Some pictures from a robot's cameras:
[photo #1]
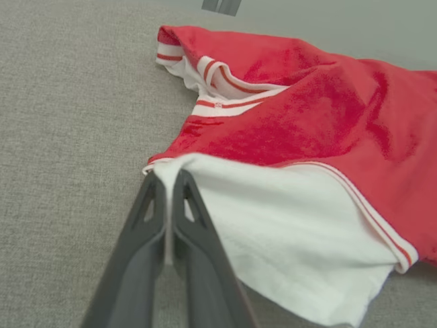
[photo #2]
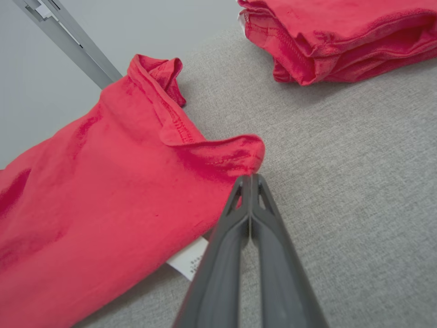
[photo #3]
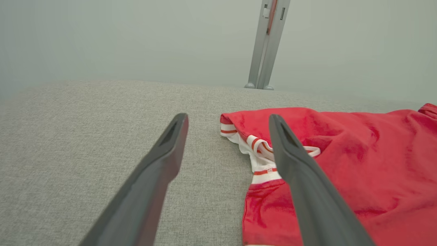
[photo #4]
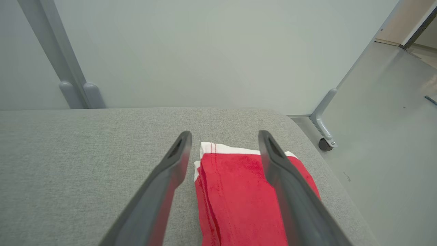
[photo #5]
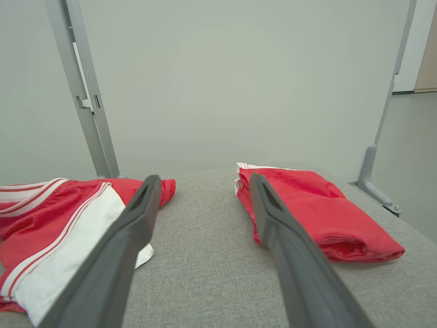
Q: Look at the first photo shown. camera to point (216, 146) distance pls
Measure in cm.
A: 21.0cm
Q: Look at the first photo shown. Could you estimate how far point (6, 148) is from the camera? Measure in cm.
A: 17.7cm
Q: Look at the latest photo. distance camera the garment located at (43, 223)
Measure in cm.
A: 26.1cm
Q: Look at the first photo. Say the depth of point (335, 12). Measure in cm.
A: 75.4cm
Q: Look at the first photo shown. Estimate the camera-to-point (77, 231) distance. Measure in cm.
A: 16.4cm
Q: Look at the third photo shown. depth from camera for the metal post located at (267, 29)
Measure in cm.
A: 61.9cm
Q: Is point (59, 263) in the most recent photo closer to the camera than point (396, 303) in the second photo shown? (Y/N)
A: N
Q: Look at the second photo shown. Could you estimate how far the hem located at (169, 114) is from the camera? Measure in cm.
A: 16.7cm
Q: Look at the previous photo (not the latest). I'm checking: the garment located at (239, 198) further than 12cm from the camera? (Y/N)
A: Y
